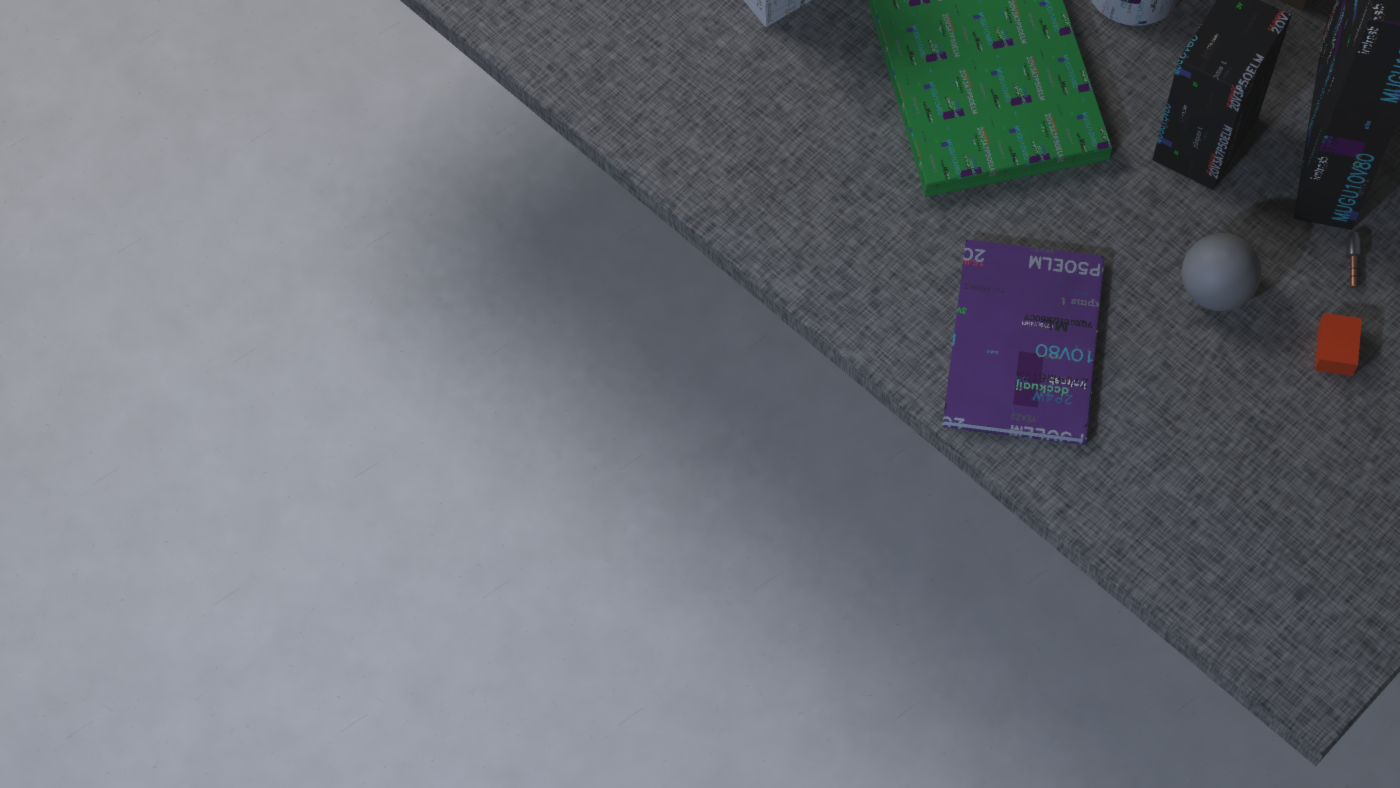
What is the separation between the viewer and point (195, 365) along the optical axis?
2.824 meters

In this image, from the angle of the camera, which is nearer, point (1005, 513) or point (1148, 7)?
point (1148, 7)

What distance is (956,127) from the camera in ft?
7.020

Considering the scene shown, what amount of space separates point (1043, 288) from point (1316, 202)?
24.8cm

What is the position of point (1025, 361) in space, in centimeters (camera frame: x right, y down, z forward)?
(27.7, -2.8, 205.0)

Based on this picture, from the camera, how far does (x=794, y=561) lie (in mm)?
2692

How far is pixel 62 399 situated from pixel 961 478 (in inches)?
41.24

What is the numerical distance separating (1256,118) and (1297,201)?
9.3cm

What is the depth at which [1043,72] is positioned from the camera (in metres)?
2.161

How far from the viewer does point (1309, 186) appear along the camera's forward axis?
2063 millimetres

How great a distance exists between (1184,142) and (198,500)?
1.238 metres

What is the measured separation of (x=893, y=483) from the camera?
2728 millimetres

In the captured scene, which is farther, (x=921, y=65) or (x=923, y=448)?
(x=923, y=448)

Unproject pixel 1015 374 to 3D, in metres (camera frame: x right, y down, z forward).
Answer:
(0.268, -0.017, 2.045)

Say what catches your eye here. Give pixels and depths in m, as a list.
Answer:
- book (1024,342): 2.058 m
- box (1220,88): 2.000 m

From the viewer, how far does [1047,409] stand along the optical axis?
2.030 metres

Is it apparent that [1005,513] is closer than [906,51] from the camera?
No

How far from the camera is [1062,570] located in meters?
2.676
